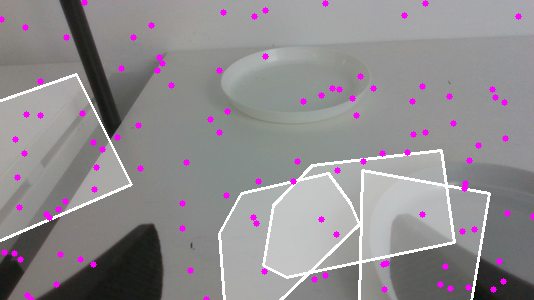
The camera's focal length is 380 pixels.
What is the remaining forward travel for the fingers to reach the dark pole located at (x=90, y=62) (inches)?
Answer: Estimated 12.0 in.
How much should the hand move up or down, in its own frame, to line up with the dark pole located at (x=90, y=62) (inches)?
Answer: Just 0.4 in up.
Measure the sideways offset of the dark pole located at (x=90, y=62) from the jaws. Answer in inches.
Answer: Just about 7.3 in left.
